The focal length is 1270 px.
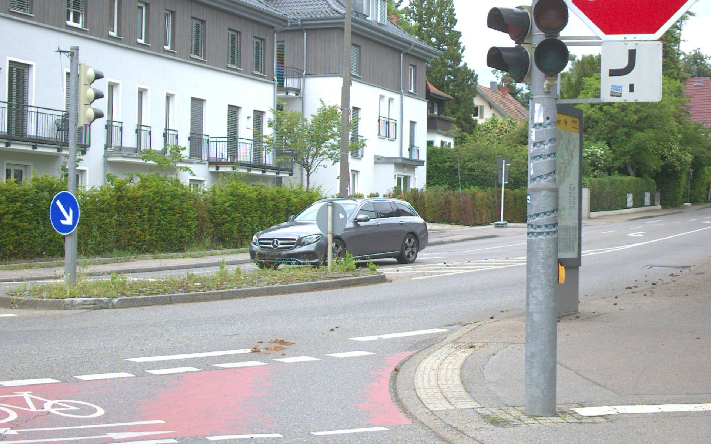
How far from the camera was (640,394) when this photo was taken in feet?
32.4

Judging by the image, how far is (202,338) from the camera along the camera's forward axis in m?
13.7

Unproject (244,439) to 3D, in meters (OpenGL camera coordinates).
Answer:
(-0.70, -1.42, -8.14)

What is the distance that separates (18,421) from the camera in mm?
8660

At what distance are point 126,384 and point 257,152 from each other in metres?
41.4

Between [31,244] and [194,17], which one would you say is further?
[194,17]

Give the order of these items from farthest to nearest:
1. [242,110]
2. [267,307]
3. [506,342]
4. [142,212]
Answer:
[242,110] → [142,212] → [267,307] → [506,342]

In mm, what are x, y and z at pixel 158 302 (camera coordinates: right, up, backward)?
(-2660, -1159, -17331)

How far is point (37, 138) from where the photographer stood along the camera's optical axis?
3704 cm

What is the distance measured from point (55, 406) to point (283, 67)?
45.2 metres

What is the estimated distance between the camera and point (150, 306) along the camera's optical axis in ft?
56.4

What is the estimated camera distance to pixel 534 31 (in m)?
8.90

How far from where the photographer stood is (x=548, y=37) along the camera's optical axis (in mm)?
8850

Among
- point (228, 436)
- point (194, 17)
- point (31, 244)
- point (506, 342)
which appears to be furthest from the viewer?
point (194, 17)

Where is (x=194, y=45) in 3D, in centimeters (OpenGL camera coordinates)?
(-590, 636, -4723)

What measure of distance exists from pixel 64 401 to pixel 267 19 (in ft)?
143

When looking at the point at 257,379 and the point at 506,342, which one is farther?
the point at 506,342

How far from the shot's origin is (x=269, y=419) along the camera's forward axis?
29.6 ft

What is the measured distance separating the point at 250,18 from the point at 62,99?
13039 mm

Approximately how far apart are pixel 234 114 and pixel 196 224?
15807mm

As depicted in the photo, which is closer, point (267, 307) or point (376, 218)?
point (267, 307)

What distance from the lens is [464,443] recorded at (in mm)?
8158

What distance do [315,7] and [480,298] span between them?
140 ft
